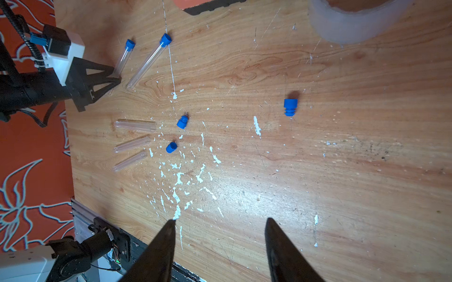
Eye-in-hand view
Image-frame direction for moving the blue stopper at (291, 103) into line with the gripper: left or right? Left
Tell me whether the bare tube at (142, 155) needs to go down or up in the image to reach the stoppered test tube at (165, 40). Up
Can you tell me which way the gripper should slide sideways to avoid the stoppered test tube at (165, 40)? Right
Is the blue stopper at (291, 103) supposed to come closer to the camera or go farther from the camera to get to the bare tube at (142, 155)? Farther
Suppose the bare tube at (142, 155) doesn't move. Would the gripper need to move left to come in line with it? Yes
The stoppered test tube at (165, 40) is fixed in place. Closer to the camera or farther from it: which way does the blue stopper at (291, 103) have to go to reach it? Farther
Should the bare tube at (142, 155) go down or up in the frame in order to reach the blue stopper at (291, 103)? Up
